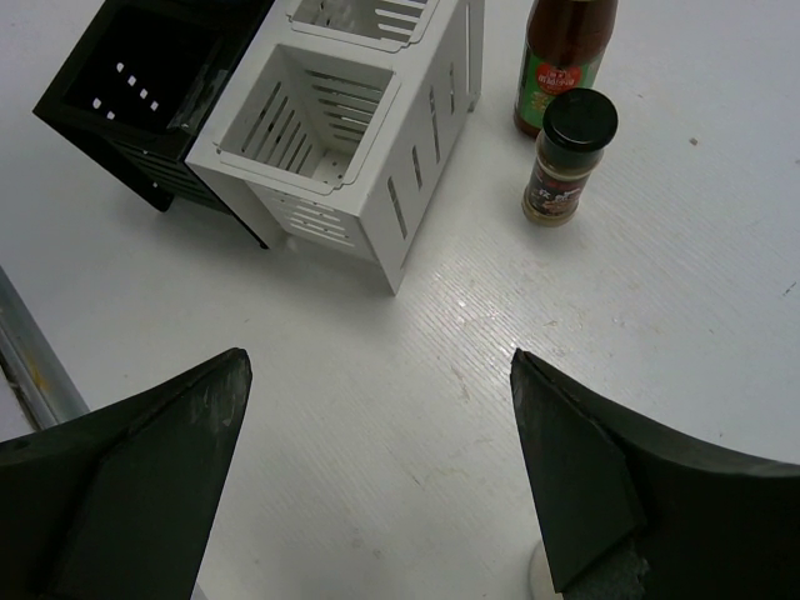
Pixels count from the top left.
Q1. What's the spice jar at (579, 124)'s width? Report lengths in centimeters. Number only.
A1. 3.6

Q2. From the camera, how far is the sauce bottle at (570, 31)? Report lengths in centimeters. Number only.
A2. 28.7

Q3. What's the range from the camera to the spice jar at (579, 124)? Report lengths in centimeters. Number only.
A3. 26.9

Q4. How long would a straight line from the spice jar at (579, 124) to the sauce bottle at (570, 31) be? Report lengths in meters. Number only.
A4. 0.064

